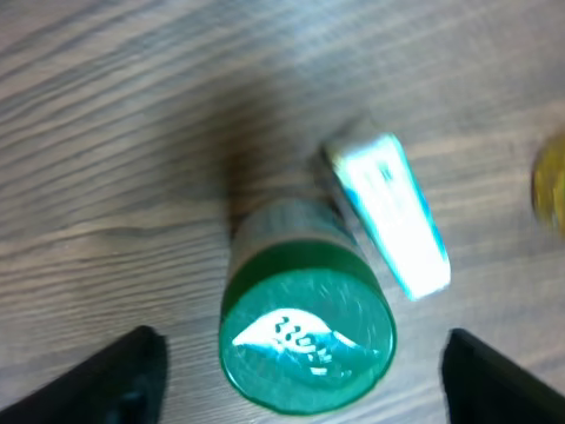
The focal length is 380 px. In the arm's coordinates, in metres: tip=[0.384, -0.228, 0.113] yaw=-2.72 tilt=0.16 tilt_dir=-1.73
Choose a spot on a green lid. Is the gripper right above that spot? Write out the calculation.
Green lid: pixel (308, 330)
Where the gripper would land: (284, 284)
Gap right in the image ≈ 0.009 m
Gap up in the image ≈ -0.017 m
Image right, in the arm's axes = (cos(yaw), sin(yaw)) = (cos(-2.72), sin(-2.72)) = (-0.912, -0.409)
Image up, in the arm's axes = (-sin(yaw), cos(yaw)) = (0.409, -0.912)
Move = gap right × image right + gap up × image up = 0.009 × (-0.912, -0.409) + (-0.017) × (0.409, -0.912) = (-0.015, 0.012) m
Target = tip + move = (0.384, -0.228) + (-0.015, 0.012) = (0.369, -0.216) m
Distance to move = √((-0.015)² + 0.012²) = 0.019 m
Lined up (within 0.02 m)? 0.019 < 0.02, so yes
